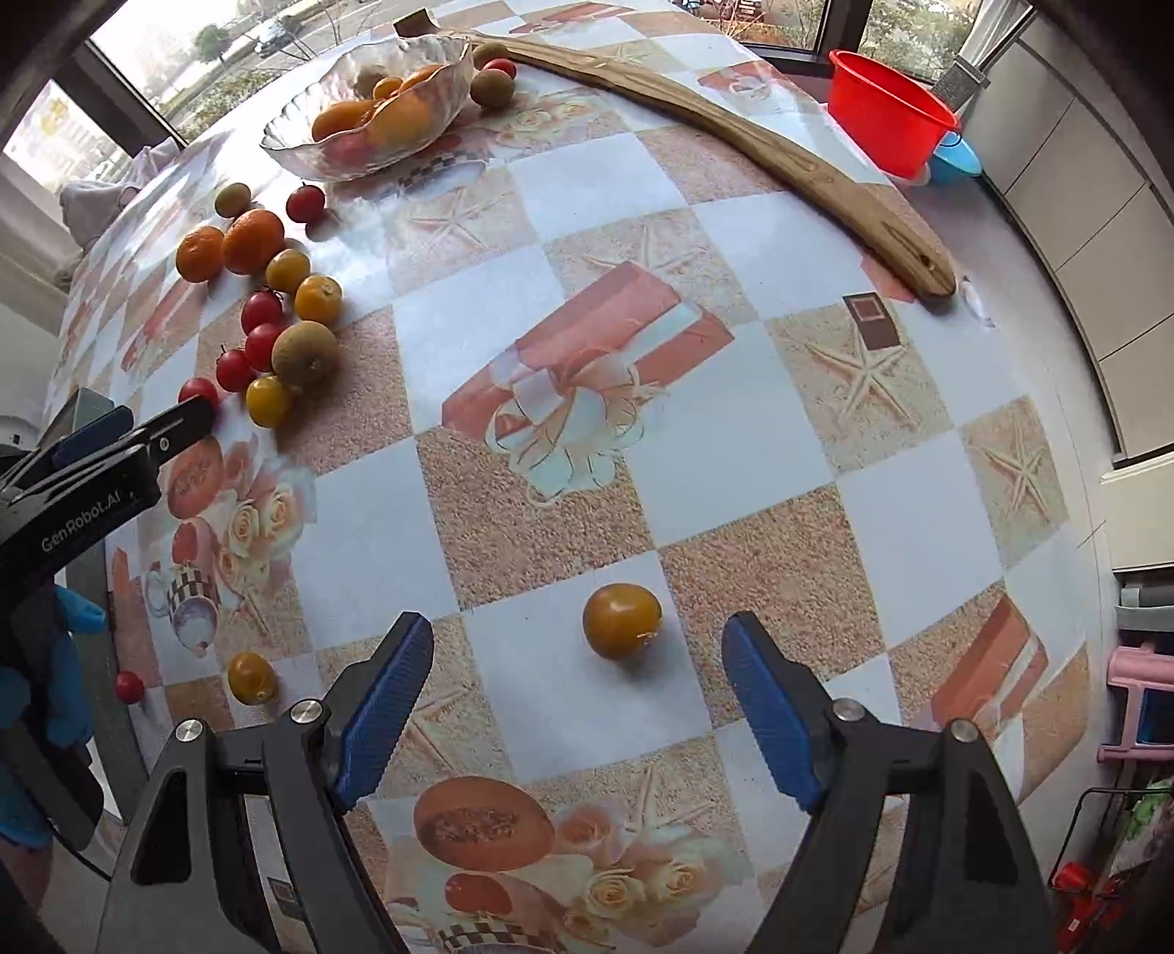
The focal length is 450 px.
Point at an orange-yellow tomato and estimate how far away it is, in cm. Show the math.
Pixel: (622, 621)
Opposite edges: (591, 648), (649, 590)
Size in the image = √((649 - 591)² + (648 - 590)²) = 82 px
Actual size ≈ 2.3 cm
Distance = focal length × actual size / size in the image = 450 × 2.3 / 82 = 12.6 cm
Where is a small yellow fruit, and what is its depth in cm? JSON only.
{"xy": [251, 676], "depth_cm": 13.0}
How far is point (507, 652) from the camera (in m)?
0.138
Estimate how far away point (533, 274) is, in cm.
15.9
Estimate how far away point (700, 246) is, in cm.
15.4
